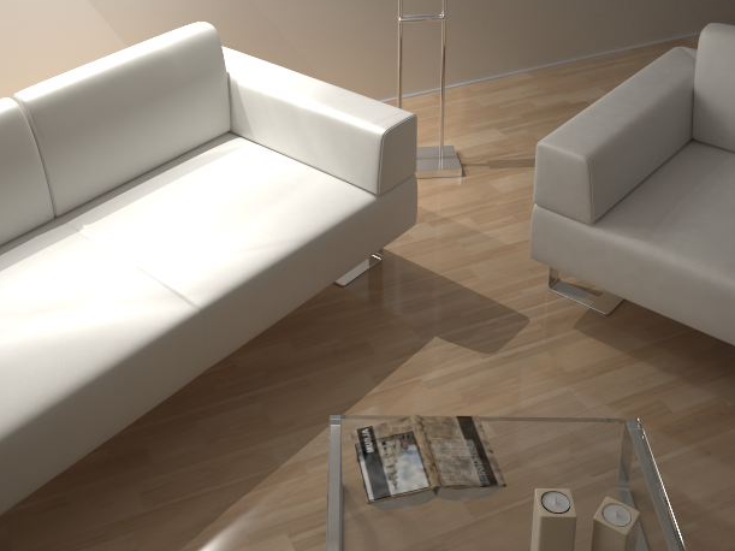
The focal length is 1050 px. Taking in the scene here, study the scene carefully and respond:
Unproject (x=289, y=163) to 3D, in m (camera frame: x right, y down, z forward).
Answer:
(-0.24, -0.34, 3.22)

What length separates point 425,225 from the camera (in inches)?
144

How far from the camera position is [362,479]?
7.73 ft

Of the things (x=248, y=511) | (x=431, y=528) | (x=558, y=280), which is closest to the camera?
(x=431, y=528)

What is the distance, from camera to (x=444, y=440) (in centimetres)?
243

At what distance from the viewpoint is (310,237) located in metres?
2.92

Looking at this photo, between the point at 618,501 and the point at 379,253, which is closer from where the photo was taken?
the point at 618,501

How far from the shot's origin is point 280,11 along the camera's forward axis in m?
3.99

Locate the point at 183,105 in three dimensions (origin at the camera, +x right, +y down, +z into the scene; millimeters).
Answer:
(-563, -511, 3187)

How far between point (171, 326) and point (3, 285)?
0.47m

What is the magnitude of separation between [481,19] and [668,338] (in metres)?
1.79

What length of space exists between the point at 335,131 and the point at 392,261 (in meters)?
0.57

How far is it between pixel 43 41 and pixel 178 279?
4.63 feet

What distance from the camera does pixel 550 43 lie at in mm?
4664

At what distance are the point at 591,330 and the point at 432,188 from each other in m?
0.89

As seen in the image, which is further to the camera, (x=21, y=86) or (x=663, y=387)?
(x=21, y=86)

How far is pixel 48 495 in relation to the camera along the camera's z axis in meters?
2.69

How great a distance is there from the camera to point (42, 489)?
8.87 ft

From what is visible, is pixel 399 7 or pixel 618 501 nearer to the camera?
pixel 618 501

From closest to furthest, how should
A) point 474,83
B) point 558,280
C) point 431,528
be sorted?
point 431,528 < point 558,280 < point 474,83

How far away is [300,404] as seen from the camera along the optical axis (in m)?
2.95

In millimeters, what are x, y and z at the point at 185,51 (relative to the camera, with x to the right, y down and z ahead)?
(-559, -679, 3173)

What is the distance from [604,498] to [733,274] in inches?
29.5
